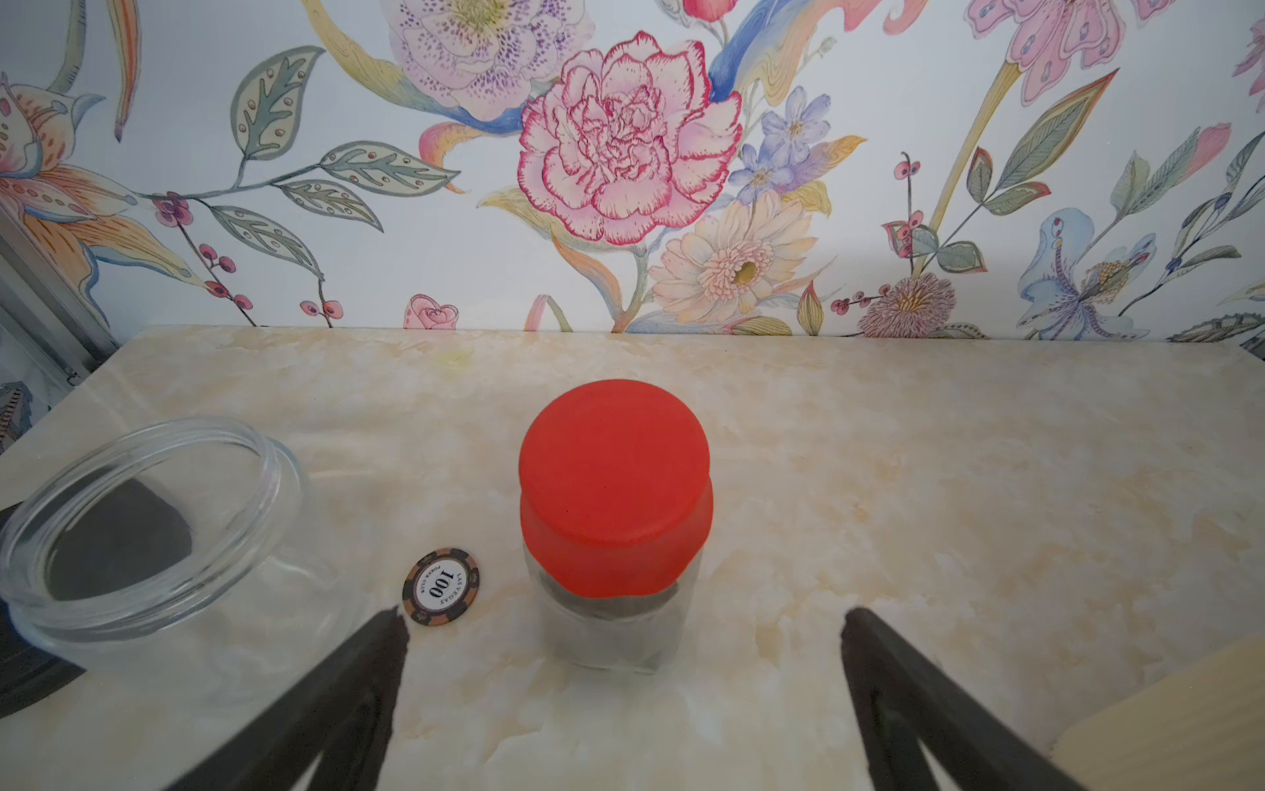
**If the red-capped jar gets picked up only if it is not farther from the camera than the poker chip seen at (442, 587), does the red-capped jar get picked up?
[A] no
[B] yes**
B

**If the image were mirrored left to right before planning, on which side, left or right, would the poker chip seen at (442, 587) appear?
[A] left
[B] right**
B

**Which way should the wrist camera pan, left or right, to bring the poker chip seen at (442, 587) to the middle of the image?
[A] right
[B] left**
B

